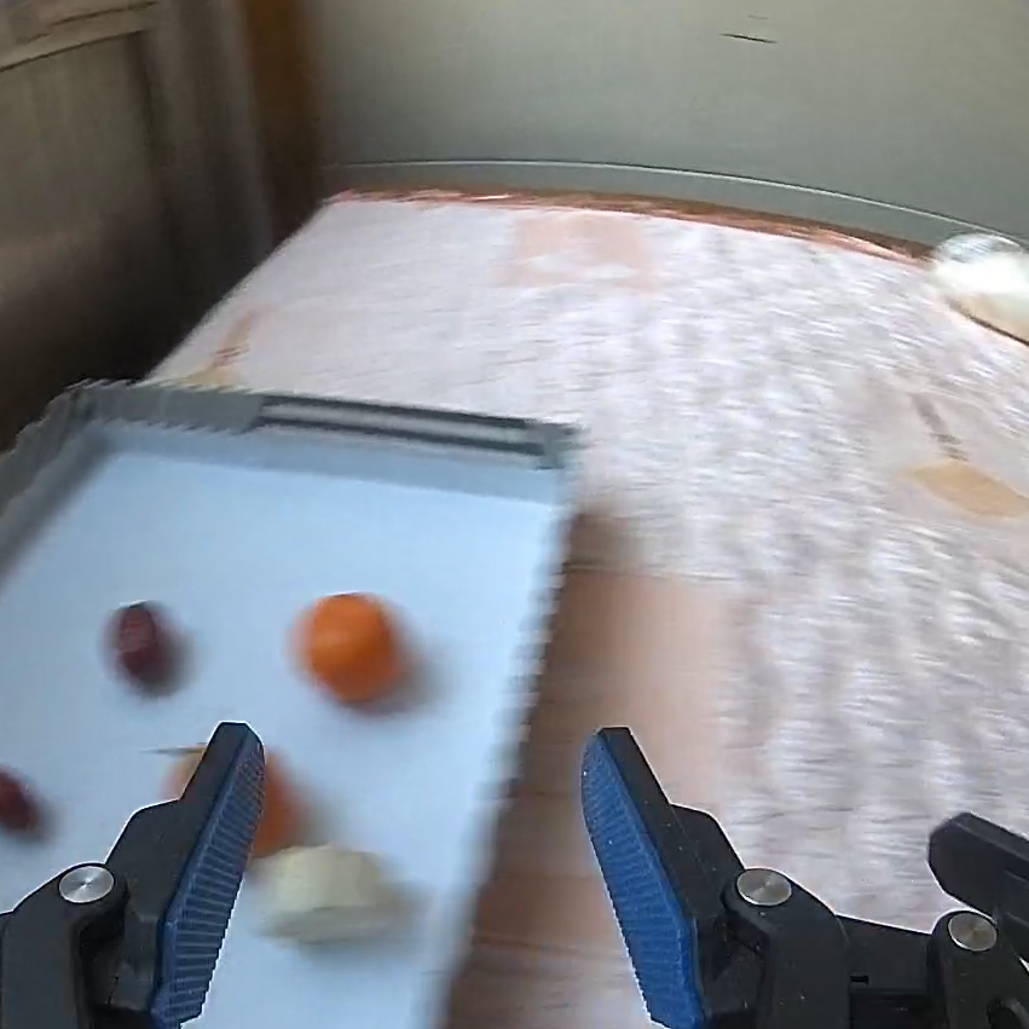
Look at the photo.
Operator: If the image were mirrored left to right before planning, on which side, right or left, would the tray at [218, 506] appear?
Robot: Right
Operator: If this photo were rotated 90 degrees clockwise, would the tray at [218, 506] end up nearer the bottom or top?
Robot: Top
